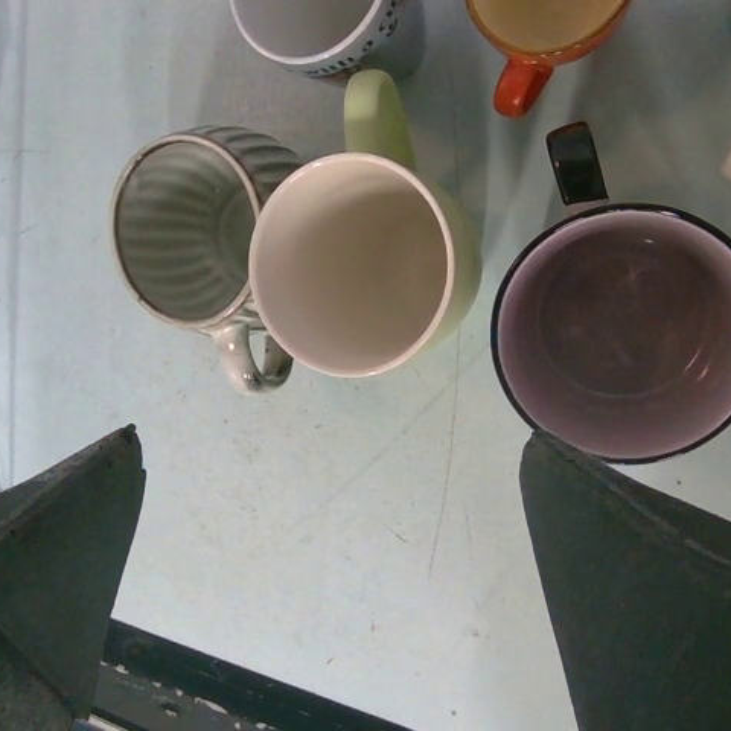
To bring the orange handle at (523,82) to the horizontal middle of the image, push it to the left.
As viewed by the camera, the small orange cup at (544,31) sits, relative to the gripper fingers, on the right.
